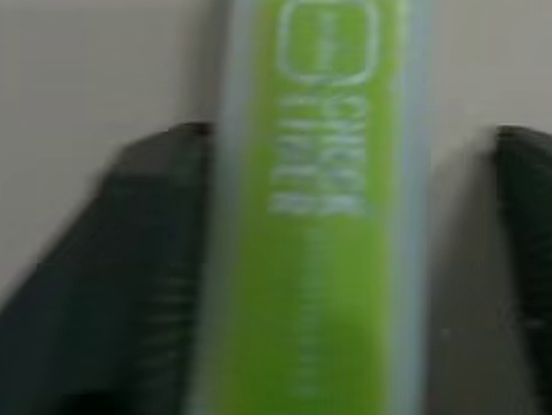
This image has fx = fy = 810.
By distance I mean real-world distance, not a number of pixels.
**Distance from point (372, 274) to point (366, 245)?**
0.3 cm

**I need to know: is point (165, 179) over 6 cm from the camera?
Options: No | Yes**
Yes

**Point (286, 93) to point (286, 397), how far?
Options: 3.0 cm | 1.6 cm**
3.0 cm

**Range to point (286, 93)?
Options: 15.9 cm | 8.4 cm**
8.4 cm

**From this vantage point, how far off is point (395, 70)?
Options: 2.3 cm | 16.0 cm | 4.3 cm | 8.3 cm**
8.3 cm

**From this vantage point, how far off is point (288, 243)?
Options: 4.2 cm | 8.1 cm | 2.2 cm**
8.1 cm

